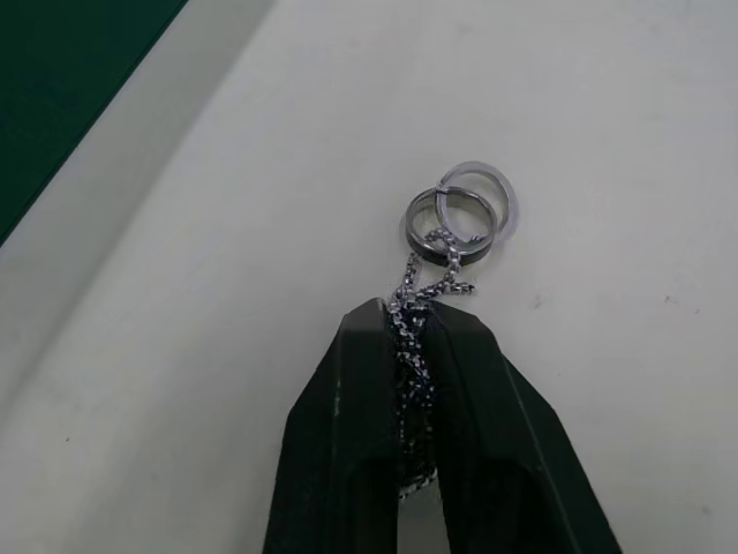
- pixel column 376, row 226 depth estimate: 11.3 cm
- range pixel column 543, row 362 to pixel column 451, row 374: 4.0 cm
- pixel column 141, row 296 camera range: 10.7 cm
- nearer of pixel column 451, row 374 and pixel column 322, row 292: Pixel column 451, row 374
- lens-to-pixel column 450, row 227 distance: 11.0 cm
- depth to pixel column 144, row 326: 10.4 cm
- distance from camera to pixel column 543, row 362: 10.0 cm
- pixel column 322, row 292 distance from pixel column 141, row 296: 4.3 cm
